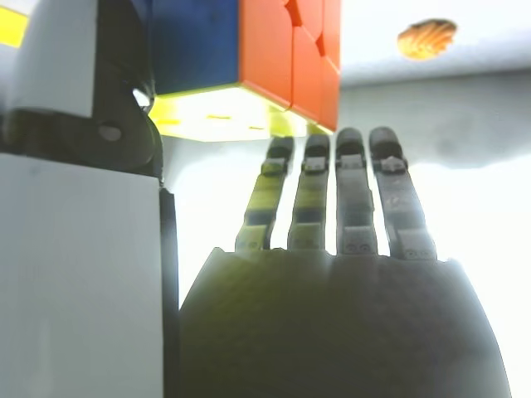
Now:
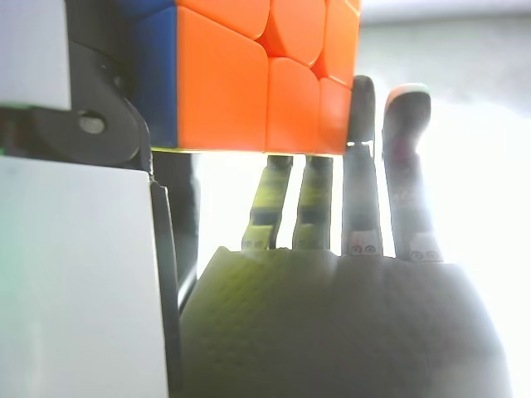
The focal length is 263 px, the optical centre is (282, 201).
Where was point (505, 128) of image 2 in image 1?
[449, 185]
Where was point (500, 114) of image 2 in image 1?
[443, 172]
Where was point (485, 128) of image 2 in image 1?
[432, 184]
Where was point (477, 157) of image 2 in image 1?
[429, 211]
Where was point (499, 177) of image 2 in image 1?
[450, 229]
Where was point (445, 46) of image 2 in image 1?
[388, 114]
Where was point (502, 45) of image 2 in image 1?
[436, 112]
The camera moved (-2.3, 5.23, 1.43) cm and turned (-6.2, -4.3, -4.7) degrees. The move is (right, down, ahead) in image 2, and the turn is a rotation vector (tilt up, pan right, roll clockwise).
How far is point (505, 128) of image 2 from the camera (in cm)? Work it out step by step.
Match in image 1: (449, 185)
Lens distortion: too large to triangulate
Depth ≈ 31.6 cm
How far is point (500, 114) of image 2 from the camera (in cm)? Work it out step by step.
Match in image 1: (443, 172)
Lens distortion: too large to triangulate
Depth ≈ 31.6 cm
